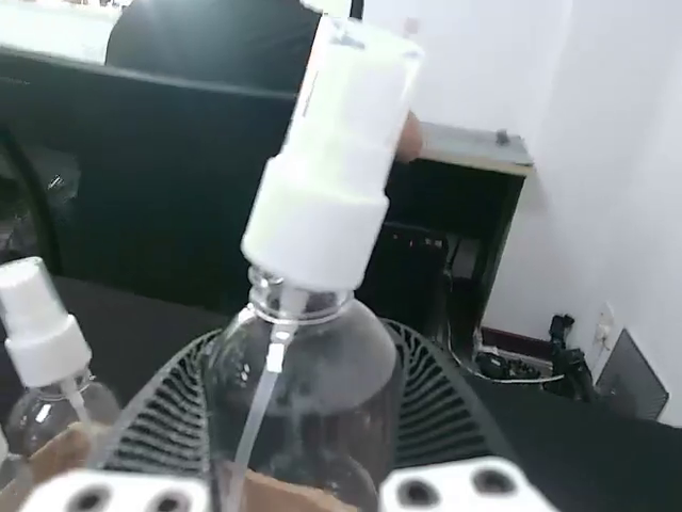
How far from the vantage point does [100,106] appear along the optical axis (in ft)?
2.165

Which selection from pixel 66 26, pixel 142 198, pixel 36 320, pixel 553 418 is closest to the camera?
pixel 36 320

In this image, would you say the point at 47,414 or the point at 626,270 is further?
the point at 626,270

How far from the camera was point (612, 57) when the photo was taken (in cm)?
132.4

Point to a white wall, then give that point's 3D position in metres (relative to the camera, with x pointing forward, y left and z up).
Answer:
(501, 65), at (1.728, -0.592, 0.660)

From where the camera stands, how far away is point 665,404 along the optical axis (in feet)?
2.962

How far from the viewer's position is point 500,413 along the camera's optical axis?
34.4 cm

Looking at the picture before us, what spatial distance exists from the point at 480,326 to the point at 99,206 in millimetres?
1280

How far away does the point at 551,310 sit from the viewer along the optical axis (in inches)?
62.41

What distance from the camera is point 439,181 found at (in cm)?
157.1

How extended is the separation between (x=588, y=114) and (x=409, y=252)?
2.141ft

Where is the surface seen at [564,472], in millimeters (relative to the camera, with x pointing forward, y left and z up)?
(300, -142, -137)

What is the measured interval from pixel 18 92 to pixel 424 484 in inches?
31.09

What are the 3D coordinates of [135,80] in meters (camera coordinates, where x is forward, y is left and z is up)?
(0.635, 0.260, 0.223)

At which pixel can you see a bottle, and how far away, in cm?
(304, 395), 10.1 cm

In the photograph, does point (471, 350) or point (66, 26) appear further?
point (66, 26)

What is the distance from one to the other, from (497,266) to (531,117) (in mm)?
530

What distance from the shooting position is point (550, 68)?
1.642 meters

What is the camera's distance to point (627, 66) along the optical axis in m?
1.264
